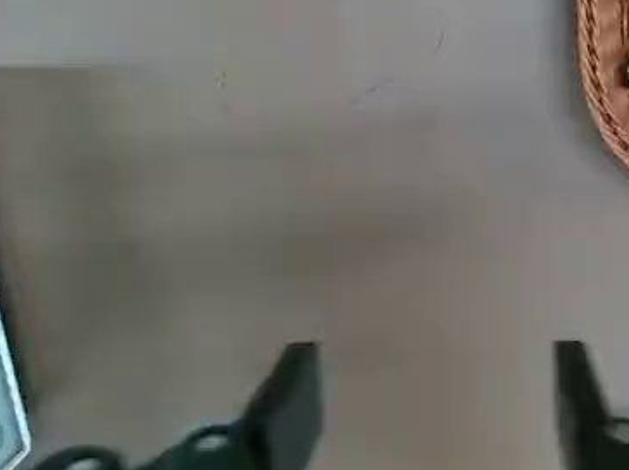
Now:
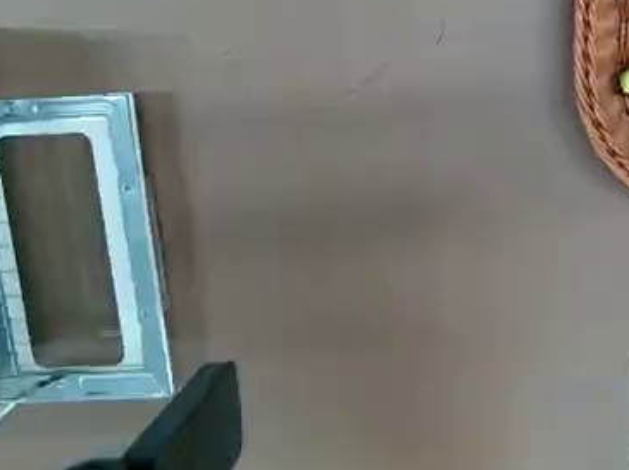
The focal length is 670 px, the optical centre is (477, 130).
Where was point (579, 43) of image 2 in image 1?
[584, 37]
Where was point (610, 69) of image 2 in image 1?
[616, 62]
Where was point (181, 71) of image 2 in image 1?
[178, 96]
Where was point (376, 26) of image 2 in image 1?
[374, 36]
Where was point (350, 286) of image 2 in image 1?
[365, 304]
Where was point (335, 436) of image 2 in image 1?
[360, 460]
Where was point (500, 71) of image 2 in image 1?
[503, 72]
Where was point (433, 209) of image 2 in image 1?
[445, 218]
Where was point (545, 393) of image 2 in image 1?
hidden
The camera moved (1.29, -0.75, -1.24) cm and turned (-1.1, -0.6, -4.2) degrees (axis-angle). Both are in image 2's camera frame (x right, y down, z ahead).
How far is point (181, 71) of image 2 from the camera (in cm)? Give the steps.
In image 1: (178, 96)
Lens distortion: small
Corrected for the turn = (178, 96) rotated by (1.1, 0.6, 4.2) degrees = (190, 62)
Parallax in x = 190 − 181 = 9 px, too small to triangulate
Depth ≈ 60.8 cm
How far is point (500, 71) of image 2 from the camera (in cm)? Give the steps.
In image 1: (503, 72)
Lens distortion: small
Corrected for the turn = (503, 72) rotated by (1.1, 0.6, 4.2) degrees = (515, 61)
Parallax in x = 515 − 500 = 15 px
Pixels from centre = 515 − 477 = 38 px
Depth = (focal length × move right − pixels from centre × move ahead) ÷ parallax = (670 × 1.29 − 38 × (-1.24)) ÷ 15 = (864.3 − (-47.12)) ÷ 15 = 911.42 ÷ 15 = 60.8 cm
